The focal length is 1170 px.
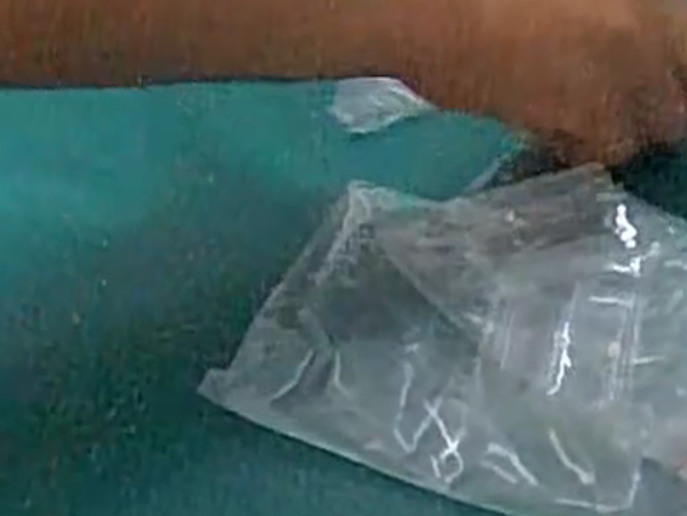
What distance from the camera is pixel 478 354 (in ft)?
1.117

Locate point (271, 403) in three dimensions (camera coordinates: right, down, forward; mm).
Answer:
(-20, 40, 328)

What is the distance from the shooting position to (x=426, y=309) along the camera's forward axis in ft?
1.173

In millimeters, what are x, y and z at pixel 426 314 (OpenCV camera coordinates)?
(25, 17, 357)

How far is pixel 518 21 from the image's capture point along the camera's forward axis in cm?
39.7

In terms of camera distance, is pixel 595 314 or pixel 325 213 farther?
pixel 325 213

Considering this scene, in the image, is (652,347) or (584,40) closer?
(652,347)

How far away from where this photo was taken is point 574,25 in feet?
1.285

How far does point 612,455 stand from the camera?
0.311 metres

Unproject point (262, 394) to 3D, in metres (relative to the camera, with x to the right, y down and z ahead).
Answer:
(-0.023, 0.038, 0.330)

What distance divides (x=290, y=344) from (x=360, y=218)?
2.70 inches

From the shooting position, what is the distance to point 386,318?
357mm

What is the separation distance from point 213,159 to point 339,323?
0.074 metres

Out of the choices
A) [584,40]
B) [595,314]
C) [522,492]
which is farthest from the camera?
[584,40]

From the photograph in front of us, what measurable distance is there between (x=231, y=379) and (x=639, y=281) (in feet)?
0.410

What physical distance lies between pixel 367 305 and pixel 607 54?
122mm

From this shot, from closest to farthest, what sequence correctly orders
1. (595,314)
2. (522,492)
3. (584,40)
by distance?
(522,492), (595,314), (584,40)

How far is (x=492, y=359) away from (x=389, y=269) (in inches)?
1.96

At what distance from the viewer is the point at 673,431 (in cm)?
31.4

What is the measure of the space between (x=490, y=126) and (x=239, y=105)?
0.312ft

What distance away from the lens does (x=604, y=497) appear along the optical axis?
0.301 metres

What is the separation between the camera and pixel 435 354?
1.133 ft

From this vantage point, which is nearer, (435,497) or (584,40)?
(435,497)
